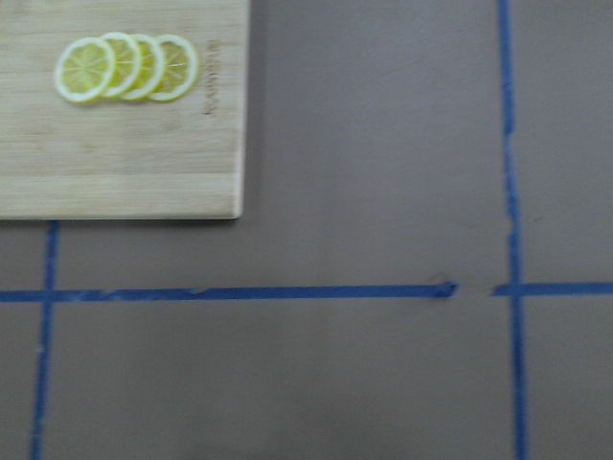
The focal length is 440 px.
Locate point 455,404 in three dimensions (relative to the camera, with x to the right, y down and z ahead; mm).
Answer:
(121, 144, 362)

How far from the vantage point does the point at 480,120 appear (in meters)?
0.39

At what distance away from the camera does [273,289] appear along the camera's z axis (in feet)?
1.23

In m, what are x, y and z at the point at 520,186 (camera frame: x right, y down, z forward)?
(0.183, -0.036, 0.380)

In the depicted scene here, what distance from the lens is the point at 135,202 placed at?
14.69 inches

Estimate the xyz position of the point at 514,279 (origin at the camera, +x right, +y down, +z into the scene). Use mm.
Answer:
(174, 43, 371)

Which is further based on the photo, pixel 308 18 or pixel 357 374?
pixel 308 18

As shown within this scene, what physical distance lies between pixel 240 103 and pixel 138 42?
108 mm

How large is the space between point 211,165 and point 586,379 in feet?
1.18

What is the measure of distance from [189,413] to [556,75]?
43.1 cm

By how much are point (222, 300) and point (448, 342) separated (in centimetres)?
19.2

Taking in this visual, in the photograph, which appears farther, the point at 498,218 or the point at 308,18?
the point at 308,18

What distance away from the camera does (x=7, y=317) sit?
38.0cm

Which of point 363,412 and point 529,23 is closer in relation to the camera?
point 363,412

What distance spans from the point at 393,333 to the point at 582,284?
6.46 inches

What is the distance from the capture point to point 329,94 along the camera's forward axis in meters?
0.40

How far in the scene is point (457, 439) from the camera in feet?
1.18

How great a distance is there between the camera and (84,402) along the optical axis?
37.0cm

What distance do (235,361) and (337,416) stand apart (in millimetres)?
95

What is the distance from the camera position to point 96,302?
1.244 feet

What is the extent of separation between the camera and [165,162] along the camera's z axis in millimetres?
377
